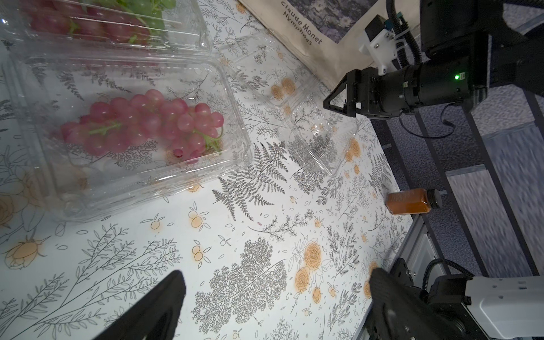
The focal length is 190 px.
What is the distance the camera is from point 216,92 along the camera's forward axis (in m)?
0.291

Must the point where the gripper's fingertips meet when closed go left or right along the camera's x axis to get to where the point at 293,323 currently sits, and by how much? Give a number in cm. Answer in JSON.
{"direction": "right", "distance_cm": 2.7}

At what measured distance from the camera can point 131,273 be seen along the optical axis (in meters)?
0.188

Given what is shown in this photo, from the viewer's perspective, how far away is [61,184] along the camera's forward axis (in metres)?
0.175

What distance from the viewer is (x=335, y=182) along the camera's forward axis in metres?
0.403

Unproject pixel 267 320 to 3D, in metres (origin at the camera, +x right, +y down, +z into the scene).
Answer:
(-0.010, 0.188, 0.253)

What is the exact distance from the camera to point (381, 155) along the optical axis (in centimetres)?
55.0

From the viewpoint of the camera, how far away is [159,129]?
19.9 centimetres

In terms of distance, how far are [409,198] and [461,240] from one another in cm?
27.3

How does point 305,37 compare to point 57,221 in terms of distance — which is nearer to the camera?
point 57,221

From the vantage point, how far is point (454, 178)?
0.518 meters

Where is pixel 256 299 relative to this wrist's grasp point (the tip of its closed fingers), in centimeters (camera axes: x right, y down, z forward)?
(-2.4, 11.1, 15.6)

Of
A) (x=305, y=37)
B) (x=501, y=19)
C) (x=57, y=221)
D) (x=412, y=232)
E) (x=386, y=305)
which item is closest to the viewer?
(x=386, y=305)

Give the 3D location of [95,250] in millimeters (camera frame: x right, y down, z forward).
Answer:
(-167, 71, 178)

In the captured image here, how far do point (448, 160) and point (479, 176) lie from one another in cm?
7.1

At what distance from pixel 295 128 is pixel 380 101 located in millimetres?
148

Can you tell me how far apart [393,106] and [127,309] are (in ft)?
1.286

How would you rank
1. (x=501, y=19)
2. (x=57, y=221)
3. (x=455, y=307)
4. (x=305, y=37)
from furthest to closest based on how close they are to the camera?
(x=305, y=37) → (x=455, y=307) → (x=501, y=19) → (x=57, y=221)

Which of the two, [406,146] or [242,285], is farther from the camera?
[406,146]

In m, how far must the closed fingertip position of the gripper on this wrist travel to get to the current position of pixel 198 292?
0.169

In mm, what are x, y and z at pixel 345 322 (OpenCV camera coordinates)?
(122, 248, 328)

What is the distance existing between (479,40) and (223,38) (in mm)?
336

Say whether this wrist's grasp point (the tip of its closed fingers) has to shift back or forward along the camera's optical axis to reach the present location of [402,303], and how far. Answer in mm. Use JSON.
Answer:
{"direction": "back", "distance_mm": 29}

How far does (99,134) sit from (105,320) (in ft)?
0.519

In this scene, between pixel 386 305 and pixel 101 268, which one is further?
pixel 101 268

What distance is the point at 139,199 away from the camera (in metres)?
0.206

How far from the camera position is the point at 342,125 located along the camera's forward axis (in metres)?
0.473
